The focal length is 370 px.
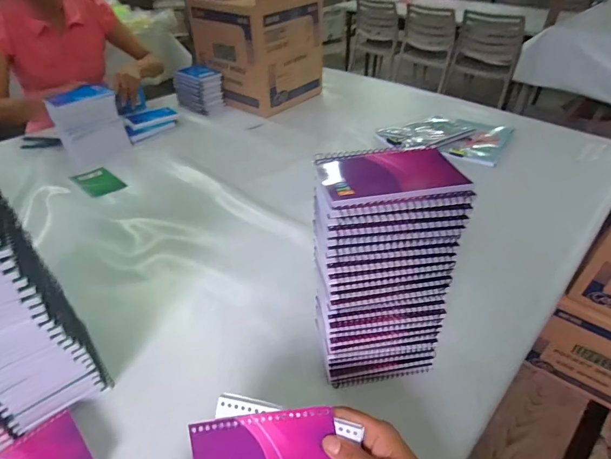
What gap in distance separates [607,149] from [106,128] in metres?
1.208

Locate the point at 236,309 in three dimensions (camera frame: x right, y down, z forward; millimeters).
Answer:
(-104, 121, 563)

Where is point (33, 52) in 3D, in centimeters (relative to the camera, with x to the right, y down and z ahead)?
(-82.7, -53.8, 113.5)

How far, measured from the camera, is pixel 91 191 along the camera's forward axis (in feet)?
2.650

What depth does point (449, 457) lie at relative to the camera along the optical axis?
423mm

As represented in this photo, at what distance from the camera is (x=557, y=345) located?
1.044m

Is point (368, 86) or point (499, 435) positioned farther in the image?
point (368, 86)

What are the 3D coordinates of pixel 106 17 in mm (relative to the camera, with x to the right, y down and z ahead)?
(-660, -705, 1238)

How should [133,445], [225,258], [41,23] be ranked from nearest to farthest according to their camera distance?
1. [133,445]
2. [225,258]
3. [41,23]

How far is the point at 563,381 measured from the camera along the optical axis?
1093mm

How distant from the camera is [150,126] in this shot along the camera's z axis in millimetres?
1043

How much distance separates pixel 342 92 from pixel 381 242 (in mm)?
1272

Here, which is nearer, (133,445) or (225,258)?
(133,445)

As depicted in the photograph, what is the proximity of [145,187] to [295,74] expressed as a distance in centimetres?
57.2

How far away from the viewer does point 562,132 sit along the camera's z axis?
102.6 cm

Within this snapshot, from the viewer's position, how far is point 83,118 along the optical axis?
2.879 feet

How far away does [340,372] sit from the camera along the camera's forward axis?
0.441m

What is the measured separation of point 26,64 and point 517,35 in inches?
102.53

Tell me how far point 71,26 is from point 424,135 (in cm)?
113.8

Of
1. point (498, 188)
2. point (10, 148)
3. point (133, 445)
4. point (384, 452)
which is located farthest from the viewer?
point (10, 148)

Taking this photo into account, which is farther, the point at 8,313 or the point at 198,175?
the point at 198,175

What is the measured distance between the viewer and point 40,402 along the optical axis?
39.4 cm

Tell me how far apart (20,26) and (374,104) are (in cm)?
116.8
